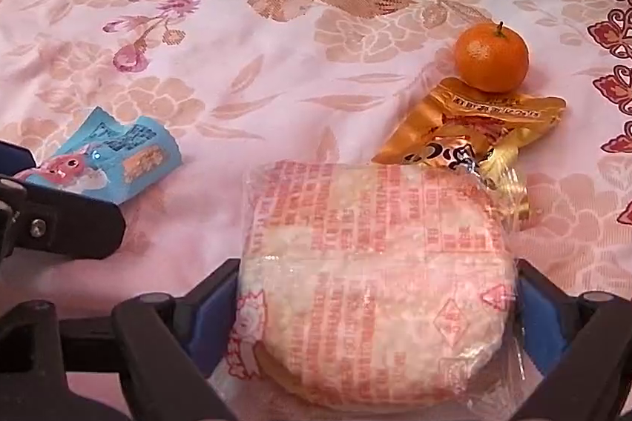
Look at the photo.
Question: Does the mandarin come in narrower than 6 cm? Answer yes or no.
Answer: yes

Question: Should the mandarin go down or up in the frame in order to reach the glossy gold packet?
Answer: down

